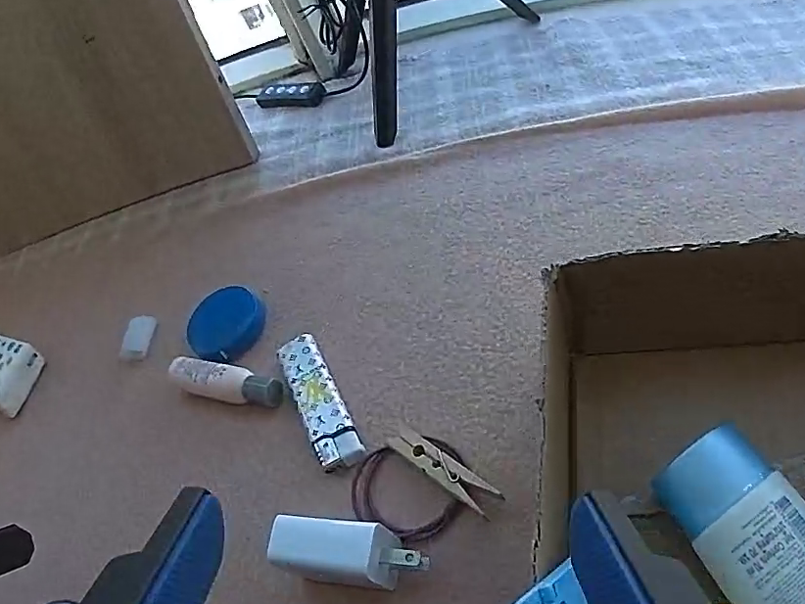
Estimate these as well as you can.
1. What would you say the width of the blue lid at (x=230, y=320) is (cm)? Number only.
5.2
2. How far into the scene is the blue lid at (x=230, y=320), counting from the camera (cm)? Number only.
35.2
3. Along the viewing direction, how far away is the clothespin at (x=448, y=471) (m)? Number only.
0.253
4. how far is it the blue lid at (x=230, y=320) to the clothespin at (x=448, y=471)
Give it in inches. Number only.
6.7
